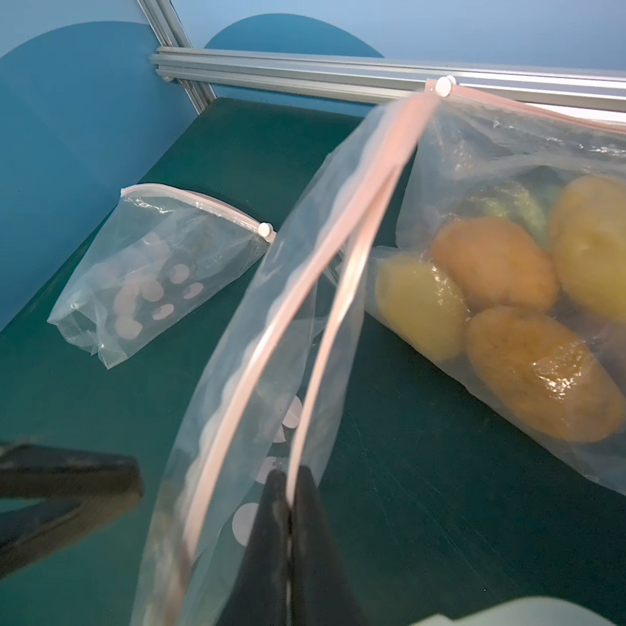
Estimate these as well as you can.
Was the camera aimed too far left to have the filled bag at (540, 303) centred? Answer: yes
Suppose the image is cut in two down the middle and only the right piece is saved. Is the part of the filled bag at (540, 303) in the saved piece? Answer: yes
